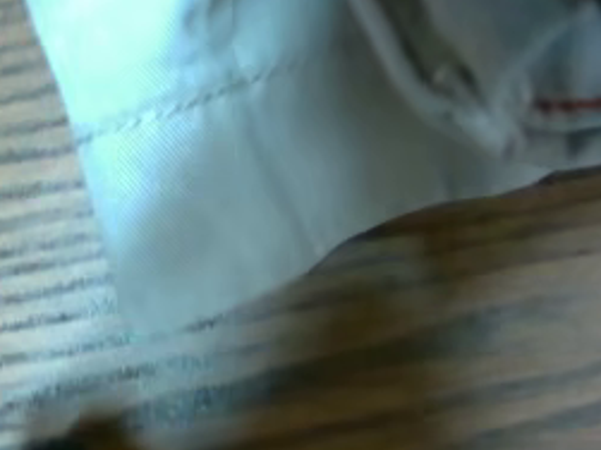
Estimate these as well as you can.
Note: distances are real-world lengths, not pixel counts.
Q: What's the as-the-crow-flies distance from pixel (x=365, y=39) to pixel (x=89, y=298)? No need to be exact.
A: About 54 millimetres.
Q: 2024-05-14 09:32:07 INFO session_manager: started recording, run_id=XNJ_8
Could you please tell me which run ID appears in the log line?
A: The run ID in the log line is XNJ_8.
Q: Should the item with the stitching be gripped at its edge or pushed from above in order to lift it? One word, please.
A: Gripped
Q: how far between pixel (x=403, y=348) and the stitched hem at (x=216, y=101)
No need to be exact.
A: About 46 millimetres.
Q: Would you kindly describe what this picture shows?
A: A blurry close-up shows a piece of pale, stitched fabric lying on a surface with a brown wood grain.
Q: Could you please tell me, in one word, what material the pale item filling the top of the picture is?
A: Fabric
